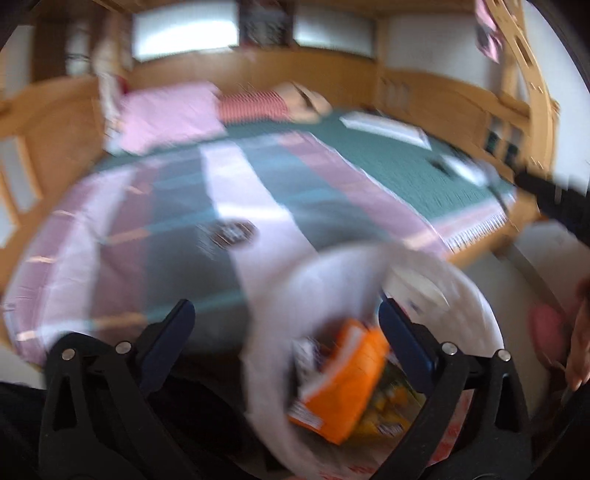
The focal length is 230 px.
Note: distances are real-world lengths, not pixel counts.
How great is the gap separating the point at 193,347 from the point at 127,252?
0.240 metres

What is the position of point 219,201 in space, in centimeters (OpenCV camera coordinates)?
(-14.7, -8.0, 48.3)

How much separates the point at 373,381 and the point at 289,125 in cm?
109.5

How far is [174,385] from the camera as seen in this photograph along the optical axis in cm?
20.3

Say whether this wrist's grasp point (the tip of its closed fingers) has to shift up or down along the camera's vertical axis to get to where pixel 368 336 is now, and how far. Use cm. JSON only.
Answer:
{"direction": "down", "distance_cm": 8.1}

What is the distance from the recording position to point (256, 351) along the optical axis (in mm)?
181

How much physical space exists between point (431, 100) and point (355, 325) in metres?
1.565

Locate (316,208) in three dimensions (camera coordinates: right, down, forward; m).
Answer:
(0.064, -0.062, 0.468)

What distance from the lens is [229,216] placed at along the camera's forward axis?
1.444 feet

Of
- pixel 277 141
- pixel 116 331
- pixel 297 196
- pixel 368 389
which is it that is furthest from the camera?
pixel 277 141

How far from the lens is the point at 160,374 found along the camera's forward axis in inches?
2.62

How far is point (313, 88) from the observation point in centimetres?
144.2

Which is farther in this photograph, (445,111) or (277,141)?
(445,111)

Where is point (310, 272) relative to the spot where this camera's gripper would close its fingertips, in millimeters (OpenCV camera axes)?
(27, 3, 114)

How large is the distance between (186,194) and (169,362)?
505 mm

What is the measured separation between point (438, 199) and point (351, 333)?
1.665 feet

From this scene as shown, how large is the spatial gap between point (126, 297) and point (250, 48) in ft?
5.272

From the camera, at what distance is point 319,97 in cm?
121.0

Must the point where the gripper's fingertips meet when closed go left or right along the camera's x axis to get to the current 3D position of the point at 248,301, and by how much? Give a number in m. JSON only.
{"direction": "left", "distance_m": 0.051}

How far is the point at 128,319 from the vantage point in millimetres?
255

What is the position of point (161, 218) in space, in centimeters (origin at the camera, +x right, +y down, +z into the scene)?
(-26.7, -4.0, 43.3)

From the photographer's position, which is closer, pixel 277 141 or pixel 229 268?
pixel 229 268

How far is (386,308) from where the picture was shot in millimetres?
100

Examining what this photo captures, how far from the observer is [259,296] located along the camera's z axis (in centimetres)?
30.8

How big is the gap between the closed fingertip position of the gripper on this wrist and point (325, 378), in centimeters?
16.2

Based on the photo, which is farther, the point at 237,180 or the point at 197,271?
the point at 237,180

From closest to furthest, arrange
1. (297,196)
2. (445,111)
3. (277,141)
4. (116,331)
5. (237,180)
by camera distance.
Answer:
(116,331), (297,196), (237,180), (277,141), (445,111)
